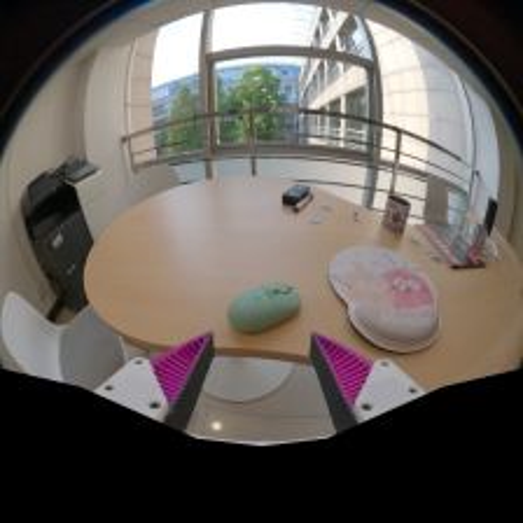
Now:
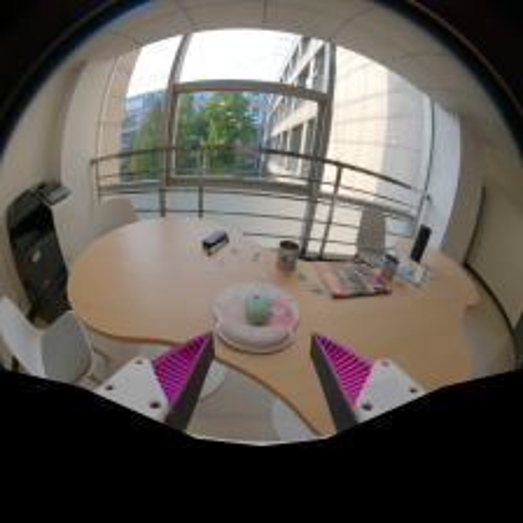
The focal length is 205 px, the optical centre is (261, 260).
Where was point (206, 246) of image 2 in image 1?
[287, 202]
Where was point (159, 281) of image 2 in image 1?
[230, 247]
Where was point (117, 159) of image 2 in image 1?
[152, 133]
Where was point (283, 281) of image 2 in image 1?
[400, 246]
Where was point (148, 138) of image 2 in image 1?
[185, 108]
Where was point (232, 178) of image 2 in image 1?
[285, 143]
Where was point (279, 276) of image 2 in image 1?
[392, 239]
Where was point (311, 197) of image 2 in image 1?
[372, 163]
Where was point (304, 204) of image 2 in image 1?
[365, 170]
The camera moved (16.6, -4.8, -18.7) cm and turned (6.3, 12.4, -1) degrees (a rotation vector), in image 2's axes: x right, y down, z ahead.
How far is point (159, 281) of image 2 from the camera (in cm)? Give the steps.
Same point in image 1: (230, 247)
Lens distortion: too large to triangulate
Depth by eye: about 57.6 cm
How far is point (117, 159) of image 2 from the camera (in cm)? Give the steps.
Same point in image 1: (152, 133)
Lens distortion: too large to triangulate
Depth by eye: about 160.2 cm
